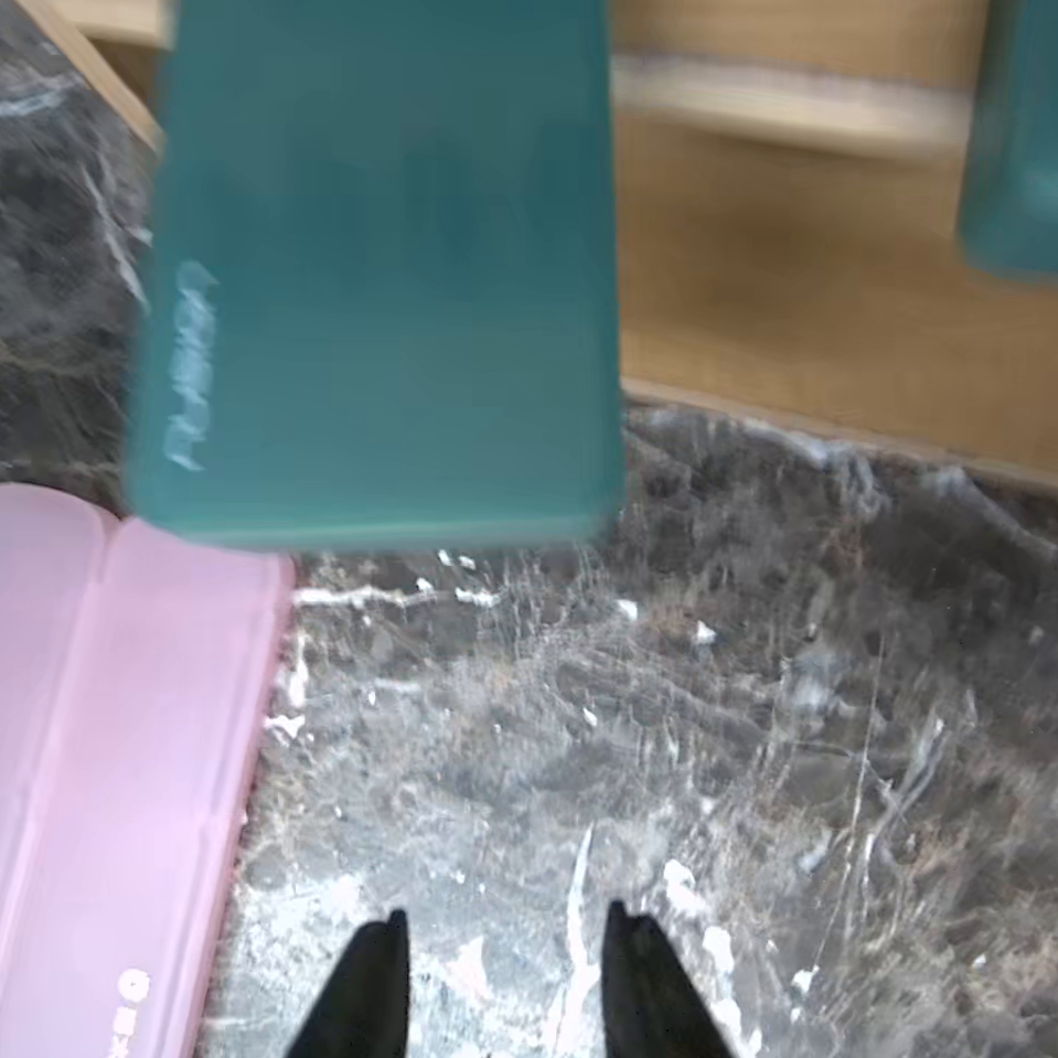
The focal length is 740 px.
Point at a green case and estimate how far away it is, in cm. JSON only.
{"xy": [378, 271], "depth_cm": 10.2}
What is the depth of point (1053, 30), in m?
0.092
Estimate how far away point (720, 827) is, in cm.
26.3
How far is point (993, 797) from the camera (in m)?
0.249
